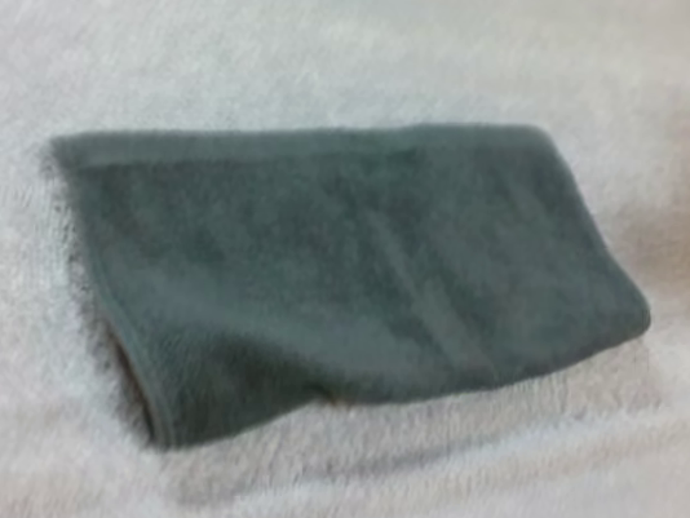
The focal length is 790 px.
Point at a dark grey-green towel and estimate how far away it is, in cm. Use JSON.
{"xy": [278, 271], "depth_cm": 32.7}
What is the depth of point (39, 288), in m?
0.28
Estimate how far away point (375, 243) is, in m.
0.36
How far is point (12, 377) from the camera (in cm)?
26.4
